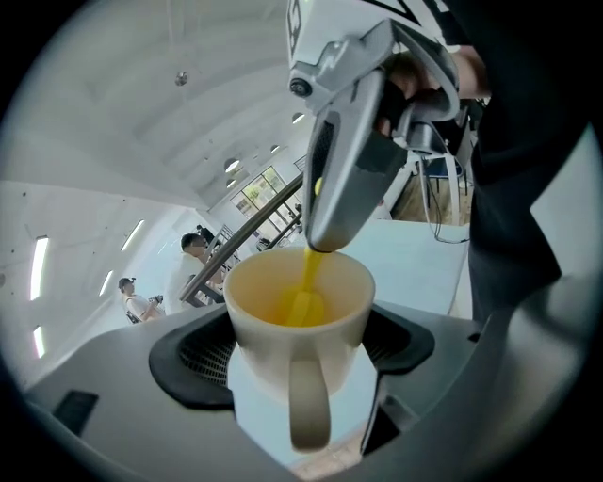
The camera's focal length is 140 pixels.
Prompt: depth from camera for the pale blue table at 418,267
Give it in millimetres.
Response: Somewhere near 310 mm.

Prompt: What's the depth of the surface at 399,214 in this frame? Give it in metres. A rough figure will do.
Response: 1.29 m, roughly.

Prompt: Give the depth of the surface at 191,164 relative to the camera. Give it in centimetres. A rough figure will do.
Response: The depth is 365 cm.

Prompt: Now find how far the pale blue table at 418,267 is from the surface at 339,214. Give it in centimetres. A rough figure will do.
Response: That's roughly 40 cm.

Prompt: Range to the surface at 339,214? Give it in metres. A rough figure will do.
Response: I'd estimate 0.07 m.

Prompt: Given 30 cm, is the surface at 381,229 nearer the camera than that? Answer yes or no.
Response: no

